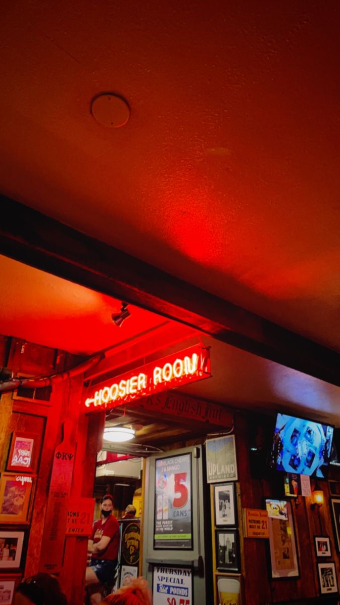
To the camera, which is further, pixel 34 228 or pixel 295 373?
pixel 295 373

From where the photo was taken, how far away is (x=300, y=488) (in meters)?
6.66

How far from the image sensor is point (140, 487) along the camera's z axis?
1023cm

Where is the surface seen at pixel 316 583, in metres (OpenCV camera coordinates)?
(2.16, 4.13, 6.26)

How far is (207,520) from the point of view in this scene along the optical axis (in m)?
6.22

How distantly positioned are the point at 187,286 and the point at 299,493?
16.6 ft

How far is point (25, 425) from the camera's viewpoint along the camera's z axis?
12.4ft

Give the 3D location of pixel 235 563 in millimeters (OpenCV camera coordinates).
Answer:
(852, 3413, 5557)

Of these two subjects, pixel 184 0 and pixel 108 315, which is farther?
pixel 108 315

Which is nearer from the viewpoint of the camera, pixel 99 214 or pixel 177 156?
pixel 177 156

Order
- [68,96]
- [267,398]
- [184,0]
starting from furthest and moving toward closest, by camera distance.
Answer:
[267,398] → [68,96] → [184,0]

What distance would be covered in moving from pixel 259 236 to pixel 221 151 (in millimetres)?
757

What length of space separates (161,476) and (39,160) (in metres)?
6.18

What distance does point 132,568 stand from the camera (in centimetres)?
783

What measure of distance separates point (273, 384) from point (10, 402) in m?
3.09

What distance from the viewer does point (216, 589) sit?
5677 millimetres

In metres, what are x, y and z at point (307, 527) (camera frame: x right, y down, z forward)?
(2.13, 3.48, 6.58)

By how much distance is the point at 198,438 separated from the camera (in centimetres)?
678

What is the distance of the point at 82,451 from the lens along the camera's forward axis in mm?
4112

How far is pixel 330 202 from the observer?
2.35m

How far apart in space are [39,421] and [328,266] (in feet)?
9.21

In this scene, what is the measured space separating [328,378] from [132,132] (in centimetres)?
317

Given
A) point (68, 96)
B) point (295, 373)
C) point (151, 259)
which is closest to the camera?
point (68, 96)
